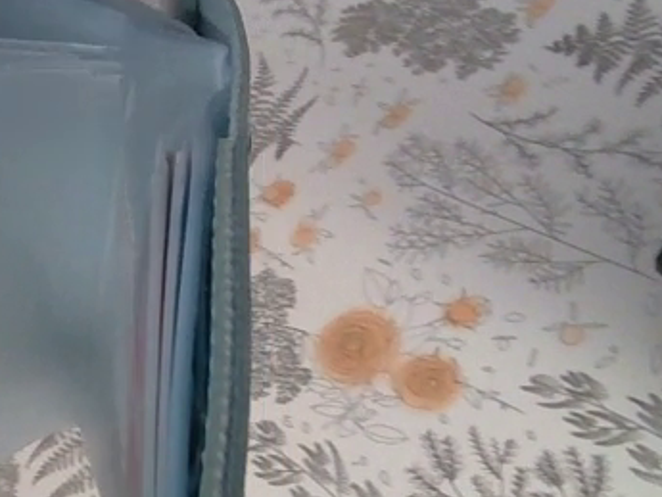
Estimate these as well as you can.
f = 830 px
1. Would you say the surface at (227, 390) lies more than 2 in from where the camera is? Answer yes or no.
Yes
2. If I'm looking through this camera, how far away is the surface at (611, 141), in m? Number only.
0.429
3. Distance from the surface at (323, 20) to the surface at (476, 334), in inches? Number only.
10.1
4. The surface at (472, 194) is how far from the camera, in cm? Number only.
44.0
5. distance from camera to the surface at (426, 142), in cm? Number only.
46.8
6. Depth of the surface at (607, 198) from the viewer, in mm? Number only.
412
